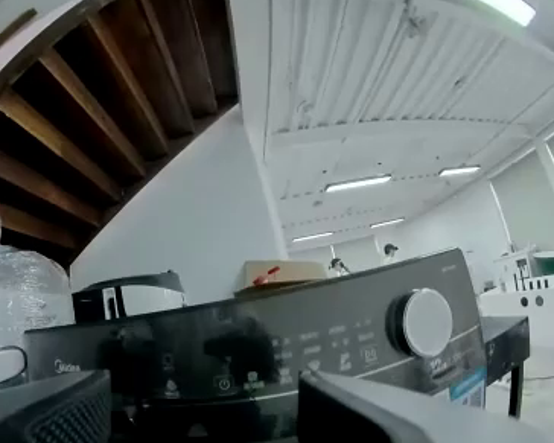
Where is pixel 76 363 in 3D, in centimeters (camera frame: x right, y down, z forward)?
(-21.1, 15.3, 15.6)

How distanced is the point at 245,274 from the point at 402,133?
292.0cm

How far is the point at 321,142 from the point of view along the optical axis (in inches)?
111.43

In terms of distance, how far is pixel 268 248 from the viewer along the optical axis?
1.730m

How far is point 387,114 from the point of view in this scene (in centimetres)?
290.9

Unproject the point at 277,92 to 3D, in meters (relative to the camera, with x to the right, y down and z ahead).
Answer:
(0.050, -1.075, 1.902)

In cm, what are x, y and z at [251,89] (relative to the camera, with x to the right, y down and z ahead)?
(-14.6, -103.7, 174.9)

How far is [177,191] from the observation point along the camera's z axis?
1.710m

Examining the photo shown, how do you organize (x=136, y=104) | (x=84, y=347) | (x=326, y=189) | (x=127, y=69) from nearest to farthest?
(x=84, y=347)
(x=127, y=69)
(x=136, y=104)
(x=326, y=189)

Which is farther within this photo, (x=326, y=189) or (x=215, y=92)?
(x=326, y=189)

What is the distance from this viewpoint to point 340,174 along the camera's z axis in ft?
13.214

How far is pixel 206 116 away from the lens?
1.873m

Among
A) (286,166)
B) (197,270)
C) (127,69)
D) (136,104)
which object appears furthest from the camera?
(286,166)

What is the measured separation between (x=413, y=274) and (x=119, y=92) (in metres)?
1.512

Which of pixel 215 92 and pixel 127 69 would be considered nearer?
pixel 127 69

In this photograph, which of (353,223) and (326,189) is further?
(353,223)

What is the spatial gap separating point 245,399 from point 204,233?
1.579 m

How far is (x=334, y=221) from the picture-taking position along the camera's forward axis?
527.6 centimetres

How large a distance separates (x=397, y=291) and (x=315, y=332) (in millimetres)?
95

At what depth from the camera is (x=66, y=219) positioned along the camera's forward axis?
120.4cm

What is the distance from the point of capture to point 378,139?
3.156 m

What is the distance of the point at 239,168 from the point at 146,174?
0.755m

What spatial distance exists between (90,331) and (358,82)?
2.813 m
